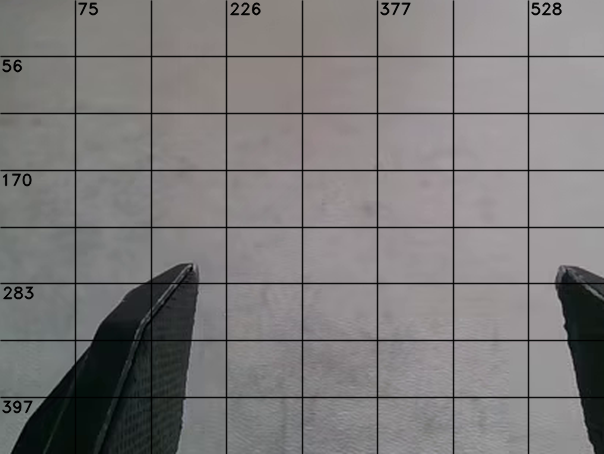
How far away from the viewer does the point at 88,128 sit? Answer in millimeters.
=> 223
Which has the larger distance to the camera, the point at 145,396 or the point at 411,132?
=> point at 411,132
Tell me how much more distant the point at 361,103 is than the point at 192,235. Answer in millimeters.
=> 31
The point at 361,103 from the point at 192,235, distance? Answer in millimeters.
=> 86
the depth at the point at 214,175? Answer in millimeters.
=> 209
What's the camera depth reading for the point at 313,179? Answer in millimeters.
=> 206
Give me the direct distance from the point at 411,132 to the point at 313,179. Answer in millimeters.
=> 43
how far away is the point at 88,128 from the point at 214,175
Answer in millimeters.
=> 57
